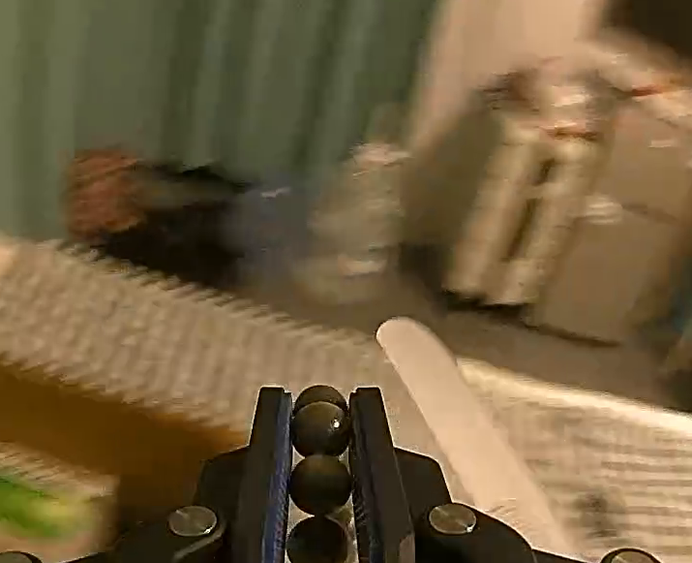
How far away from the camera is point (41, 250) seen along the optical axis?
1.724 ft

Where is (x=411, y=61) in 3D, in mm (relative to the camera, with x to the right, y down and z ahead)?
(229, -744, 1932)

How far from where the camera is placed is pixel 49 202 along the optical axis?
1.355m

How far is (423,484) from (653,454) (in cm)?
55.9

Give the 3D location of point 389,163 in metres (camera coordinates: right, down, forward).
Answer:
(0.119, -0.319, 1.601)

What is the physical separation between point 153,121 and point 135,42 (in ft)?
1.087

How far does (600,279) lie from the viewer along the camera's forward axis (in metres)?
1.806

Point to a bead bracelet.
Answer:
(321, 479)

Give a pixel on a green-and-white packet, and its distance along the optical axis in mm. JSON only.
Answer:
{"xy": [10, 498], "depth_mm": 251}

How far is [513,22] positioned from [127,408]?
190.4cm

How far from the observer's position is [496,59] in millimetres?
1865

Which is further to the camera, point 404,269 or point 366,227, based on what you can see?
point 404,269

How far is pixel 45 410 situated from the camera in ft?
0.911

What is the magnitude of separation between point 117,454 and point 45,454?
0.160ft

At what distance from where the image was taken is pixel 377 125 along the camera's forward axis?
2.039m

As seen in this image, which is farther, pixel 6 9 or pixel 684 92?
pixel 684 92

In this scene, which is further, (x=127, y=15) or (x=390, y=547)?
(x=127, y=15)

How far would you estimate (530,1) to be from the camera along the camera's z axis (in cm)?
176.0

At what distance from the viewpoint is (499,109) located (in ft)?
5.559
